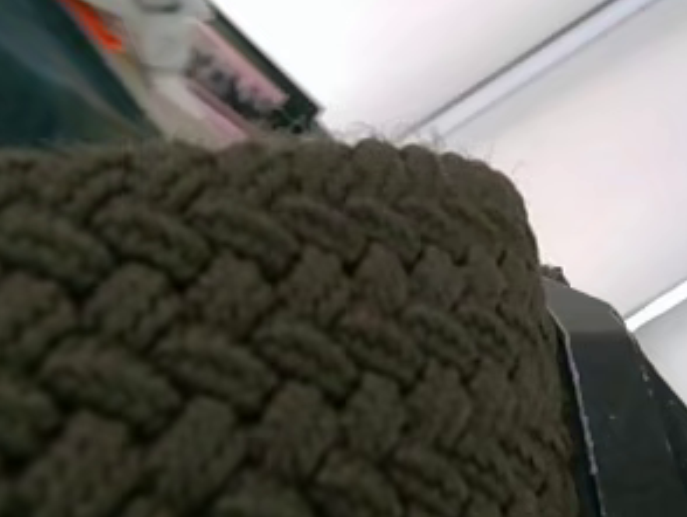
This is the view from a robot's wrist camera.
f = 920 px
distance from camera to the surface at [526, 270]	67 millimeters
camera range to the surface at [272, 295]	59 millimeters
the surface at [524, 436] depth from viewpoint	62 millimeters
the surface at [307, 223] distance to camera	61 millimeters
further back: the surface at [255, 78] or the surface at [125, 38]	The surface at [255, 78]
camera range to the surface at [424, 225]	64 millimeters
